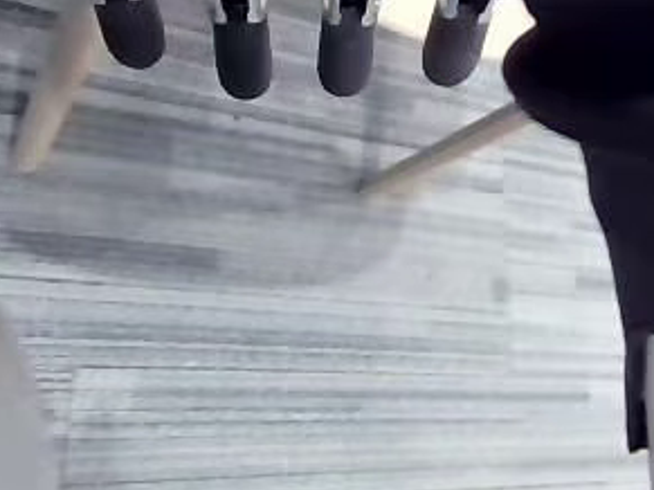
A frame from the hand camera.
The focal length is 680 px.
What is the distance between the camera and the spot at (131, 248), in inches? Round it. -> 25 in
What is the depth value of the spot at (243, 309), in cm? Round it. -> 66 cm
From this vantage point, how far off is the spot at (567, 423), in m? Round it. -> 0.79 m
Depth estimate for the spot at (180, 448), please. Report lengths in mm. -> 621 mm
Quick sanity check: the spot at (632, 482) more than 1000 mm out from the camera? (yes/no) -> No
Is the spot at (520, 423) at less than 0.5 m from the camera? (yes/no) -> No
